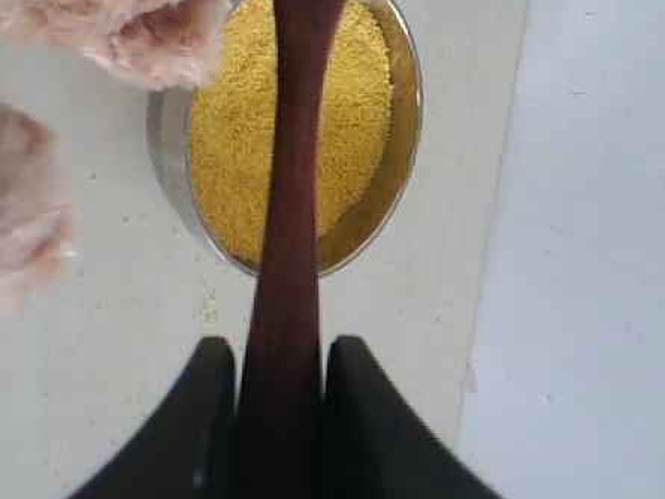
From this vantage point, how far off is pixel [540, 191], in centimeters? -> Around 52.3 cm
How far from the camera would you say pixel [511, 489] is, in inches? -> Around 22.1 in
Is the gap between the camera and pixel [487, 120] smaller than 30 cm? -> No
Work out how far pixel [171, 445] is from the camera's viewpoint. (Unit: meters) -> Around 0.084 m
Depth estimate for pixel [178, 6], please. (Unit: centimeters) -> Around 21.3 cm
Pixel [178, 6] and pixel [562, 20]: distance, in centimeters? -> Around 35.9 cm
